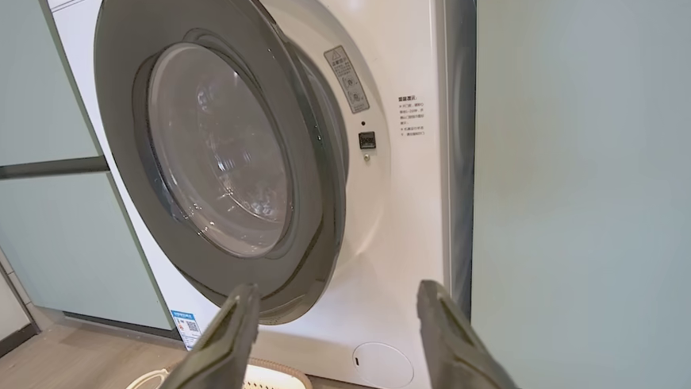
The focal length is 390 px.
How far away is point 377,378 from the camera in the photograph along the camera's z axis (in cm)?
68.3

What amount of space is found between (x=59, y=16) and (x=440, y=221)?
67.2 cm

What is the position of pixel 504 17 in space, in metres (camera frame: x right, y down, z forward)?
(0.165, -0.183, 0.420)

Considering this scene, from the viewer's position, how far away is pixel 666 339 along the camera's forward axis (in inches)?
19.10

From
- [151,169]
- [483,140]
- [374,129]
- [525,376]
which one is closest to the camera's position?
[483,140]

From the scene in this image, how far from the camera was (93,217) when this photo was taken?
0.81 metres

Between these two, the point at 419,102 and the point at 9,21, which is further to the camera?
the point at 9,21

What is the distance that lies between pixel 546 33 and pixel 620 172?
17.4 centimetres

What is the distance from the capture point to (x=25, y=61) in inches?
27.25

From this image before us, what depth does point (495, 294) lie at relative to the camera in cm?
54.2

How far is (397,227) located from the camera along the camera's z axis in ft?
1.79

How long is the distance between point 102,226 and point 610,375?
3.161 ft

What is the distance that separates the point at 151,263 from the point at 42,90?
15.15 inches

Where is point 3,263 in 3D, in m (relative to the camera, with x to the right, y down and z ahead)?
(-0.991, 0.196, 1.049)

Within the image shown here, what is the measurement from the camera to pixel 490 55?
436 mm

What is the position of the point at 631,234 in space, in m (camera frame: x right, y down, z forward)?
(0.338, 0.047, 0.454)

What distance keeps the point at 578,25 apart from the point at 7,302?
1487 millimetres

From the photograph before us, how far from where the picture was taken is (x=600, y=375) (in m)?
0.54

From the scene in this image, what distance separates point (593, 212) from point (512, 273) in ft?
0.41

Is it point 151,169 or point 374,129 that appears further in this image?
point 151,169

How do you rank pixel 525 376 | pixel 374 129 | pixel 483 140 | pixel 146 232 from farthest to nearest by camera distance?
1. pixel 146 232
2. pixel 525 376
3. pixel 374 129
4. pixel 483 140

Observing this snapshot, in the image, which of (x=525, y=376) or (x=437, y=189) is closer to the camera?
(x=437, y=189)

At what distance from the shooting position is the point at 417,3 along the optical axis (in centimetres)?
43.7
